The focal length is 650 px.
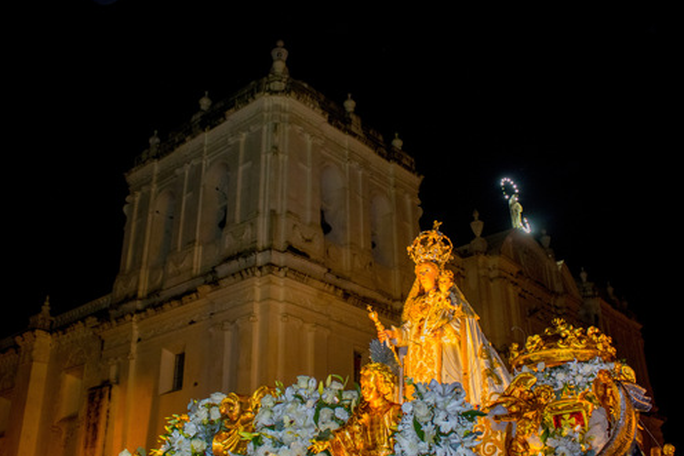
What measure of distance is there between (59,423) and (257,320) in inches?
410

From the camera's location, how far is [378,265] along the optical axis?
2057cm

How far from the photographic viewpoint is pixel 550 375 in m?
8.12

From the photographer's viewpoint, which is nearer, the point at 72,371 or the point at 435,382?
the point at 435,382

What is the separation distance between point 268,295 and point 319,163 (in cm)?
548

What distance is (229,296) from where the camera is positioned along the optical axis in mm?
17451

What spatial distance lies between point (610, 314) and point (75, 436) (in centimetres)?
2768

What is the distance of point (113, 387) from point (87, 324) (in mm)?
4554

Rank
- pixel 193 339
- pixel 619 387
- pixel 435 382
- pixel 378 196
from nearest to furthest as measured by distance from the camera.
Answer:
pixel 435 382
pixel 619 387
pixel 193 339
pixel 378 196

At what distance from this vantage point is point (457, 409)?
4.98m

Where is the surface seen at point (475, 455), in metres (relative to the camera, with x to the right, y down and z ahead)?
(1.02, 1.74, 4.95)

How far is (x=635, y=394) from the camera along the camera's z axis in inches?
292

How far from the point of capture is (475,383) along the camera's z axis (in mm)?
8317

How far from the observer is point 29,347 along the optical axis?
24553 millimetres

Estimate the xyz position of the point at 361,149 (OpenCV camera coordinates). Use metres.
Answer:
(0.68, -2.65, 22.11)

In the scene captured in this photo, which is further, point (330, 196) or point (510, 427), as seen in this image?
point (330, 196)

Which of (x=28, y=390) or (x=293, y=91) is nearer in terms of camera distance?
(x=293, y=91)

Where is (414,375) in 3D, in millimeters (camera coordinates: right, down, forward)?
(945, 1924, 8457)

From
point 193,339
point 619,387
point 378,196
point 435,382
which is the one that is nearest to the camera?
point 435,382

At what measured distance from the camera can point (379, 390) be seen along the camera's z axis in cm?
596

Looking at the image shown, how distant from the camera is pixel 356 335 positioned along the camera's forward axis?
1869 centimetres

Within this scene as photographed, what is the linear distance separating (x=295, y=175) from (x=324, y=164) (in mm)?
1781

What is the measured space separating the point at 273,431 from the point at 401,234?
53.5 ft
